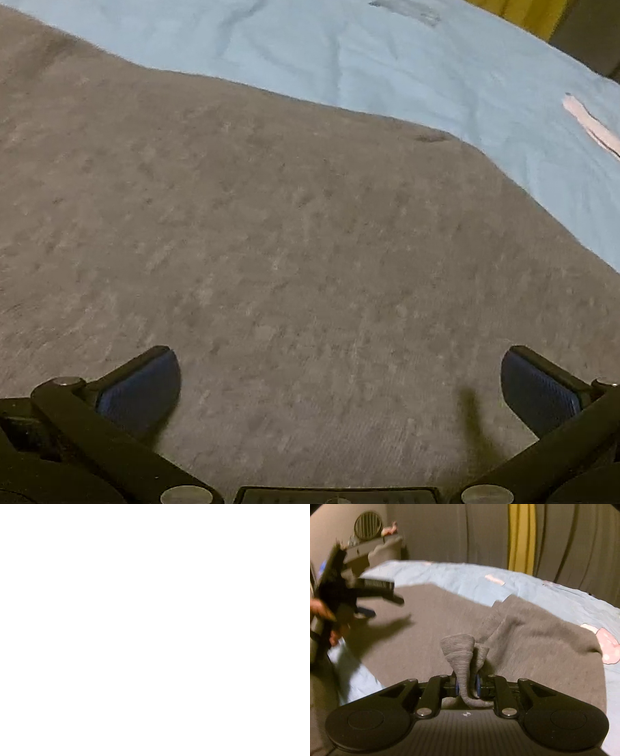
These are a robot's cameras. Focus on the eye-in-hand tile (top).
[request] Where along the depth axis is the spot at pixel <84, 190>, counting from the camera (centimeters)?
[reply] 18.2 cm
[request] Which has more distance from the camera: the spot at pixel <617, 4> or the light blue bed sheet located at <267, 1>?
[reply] The spot at pixel <617, 4>
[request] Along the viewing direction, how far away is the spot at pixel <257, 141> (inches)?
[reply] 8.9 in
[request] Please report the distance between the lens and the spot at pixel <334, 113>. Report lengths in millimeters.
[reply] 253 mm
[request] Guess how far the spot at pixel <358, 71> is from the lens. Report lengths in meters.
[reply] 0.298 m
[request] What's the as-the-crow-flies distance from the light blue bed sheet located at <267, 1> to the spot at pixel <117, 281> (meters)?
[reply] 0.248 m
